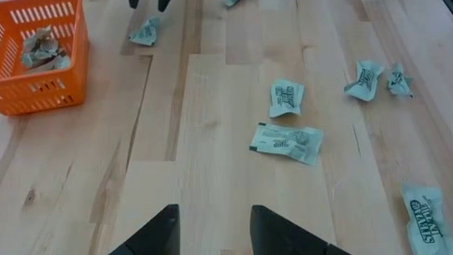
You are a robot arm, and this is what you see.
Hit the pale green packet near [430, 233] sideways toward the nearest side edge of the frame. Which way is that, right or left?
right

Were the basket near [19, 92] exchanged with an item placed at the very middle of the picture, in which direction, right or left, would the item be carried?
left

